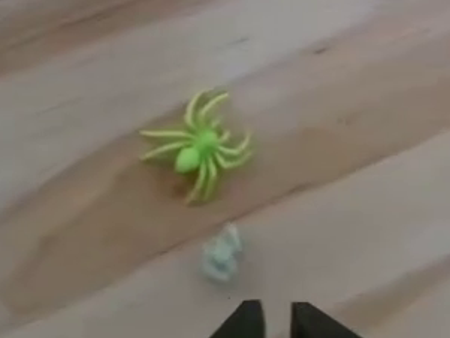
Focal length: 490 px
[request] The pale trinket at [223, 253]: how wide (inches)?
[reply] 0.5 inches
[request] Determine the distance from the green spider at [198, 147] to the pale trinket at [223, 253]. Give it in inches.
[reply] 1.4 inches
